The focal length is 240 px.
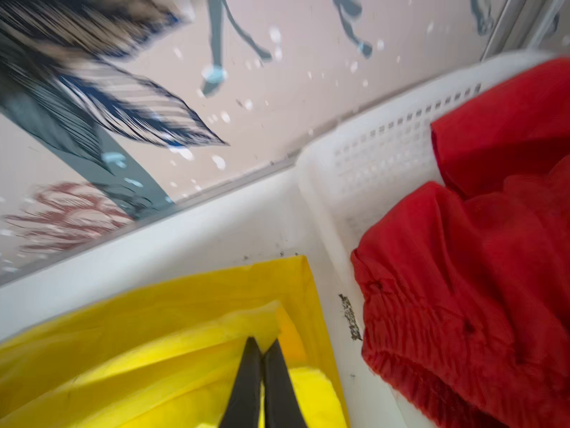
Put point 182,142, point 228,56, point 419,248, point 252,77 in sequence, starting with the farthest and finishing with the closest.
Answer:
point 182,142 > point 252,77 > point 228,56 > point 419,248

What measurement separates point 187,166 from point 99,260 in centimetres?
21.5

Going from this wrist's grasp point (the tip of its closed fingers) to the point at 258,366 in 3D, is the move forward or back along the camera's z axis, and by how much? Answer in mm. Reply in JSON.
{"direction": "back", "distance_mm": 18}

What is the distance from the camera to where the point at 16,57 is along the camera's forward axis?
0.741ft

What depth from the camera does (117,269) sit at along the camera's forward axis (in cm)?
36.7

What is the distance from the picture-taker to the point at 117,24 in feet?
0.770

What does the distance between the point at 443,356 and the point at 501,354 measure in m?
0.040

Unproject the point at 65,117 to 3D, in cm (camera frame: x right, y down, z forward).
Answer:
(-28.4, -11.7, 28.1)

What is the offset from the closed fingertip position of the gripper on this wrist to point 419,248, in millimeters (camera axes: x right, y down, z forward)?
(108, -25, 93)

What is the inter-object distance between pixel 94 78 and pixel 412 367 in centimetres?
39.4

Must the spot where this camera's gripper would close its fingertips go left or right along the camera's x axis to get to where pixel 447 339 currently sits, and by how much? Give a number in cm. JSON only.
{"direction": "right", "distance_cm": 10.1}

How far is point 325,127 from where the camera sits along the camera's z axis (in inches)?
16.35

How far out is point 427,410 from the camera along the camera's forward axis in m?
0.139

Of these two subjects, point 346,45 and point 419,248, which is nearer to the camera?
point 419,248

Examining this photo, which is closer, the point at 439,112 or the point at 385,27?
the point at 439,112

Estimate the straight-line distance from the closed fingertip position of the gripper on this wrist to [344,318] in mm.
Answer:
204

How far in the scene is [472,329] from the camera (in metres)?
0.157

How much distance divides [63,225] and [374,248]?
514 mm

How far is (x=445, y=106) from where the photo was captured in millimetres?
261

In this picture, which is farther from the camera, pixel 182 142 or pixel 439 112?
pixel 182 142

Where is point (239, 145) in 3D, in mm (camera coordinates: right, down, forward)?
(-77, -106, 391)

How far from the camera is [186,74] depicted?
0.292 metres

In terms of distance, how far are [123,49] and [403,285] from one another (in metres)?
0.349

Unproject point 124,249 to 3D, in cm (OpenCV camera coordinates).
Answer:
(-27.3, 5.6, 38.3)

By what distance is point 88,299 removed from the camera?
0.352 meters

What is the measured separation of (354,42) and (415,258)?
0.920ft

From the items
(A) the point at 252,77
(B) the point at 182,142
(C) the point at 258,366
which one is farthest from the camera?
(B) the point at 182,142
